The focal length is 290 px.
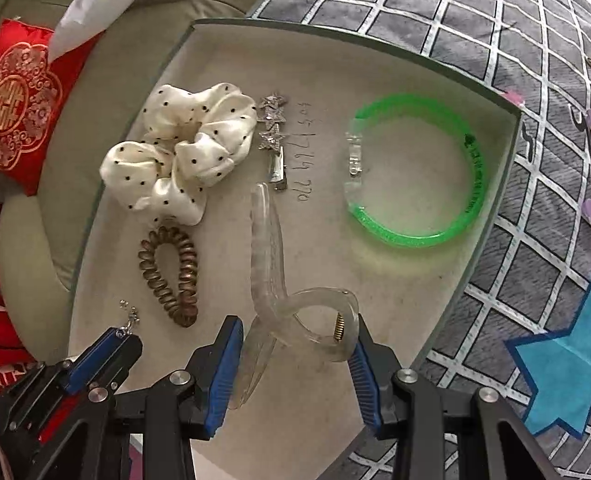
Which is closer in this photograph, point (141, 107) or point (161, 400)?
point (161, 400)

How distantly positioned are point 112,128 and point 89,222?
264 millimetres

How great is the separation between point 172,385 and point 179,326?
4.23 inches

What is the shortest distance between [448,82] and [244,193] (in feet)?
0.412

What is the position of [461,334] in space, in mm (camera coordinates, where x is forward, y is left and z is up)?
(125, -88, -49)

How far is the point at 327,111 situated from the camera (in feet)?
0.486

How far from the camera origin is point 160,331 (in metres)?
0.173

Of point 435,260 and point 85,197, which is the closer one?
point 435,260

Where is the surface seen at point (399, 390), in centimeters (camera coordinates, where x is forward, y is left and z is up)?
(7.0, -3.0, -4.3)

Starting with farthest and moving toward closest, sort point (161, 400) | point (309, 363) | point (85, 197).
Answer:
point (85, 197), point (309, 363), point (161, 400)

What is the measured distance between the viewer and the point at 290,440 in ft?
0.476

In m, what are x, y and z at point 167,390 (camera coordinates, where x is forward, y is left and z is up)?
(0.066, 0.036, -0.042)

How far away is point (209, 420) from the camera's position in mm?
62

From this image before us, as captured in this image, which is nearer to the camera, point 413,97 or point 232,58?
point 413,97

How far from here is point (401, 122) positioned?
0.136 metres

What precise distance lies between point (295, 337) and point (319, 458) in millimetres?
101

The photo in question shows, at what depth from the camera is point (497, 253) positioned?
0.402 feet

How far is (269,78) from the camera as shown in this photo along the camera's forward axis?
15.8 cm

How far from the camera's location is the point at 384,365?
8.1cm

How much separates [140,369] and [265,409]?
0.105m

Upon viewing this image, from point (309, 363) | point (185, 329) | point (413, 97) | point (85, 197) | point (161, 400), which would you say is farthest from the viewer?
point (85, 197)

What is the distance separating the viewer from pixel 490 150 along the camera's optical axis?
0.367ft

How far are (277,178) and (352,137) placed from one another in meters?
0.045
